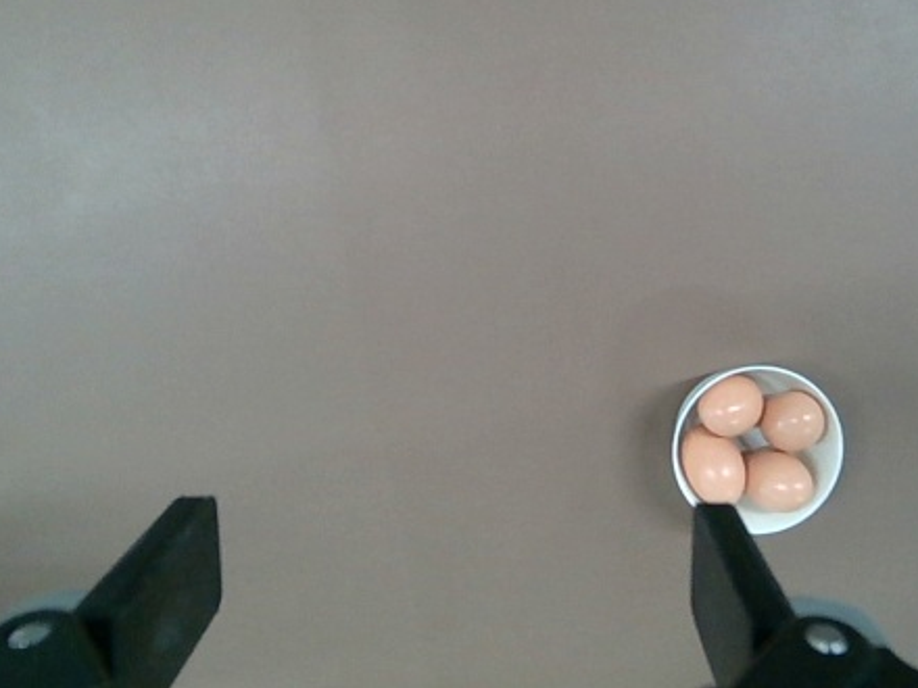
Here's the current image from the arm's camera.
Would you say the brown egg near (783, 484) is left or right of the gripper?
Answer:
Right.
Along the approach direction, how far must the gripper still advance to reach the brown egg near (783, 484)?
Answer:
365 millimetres.
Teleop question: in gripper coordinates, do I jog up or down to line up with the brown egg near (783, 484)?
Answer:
Down.
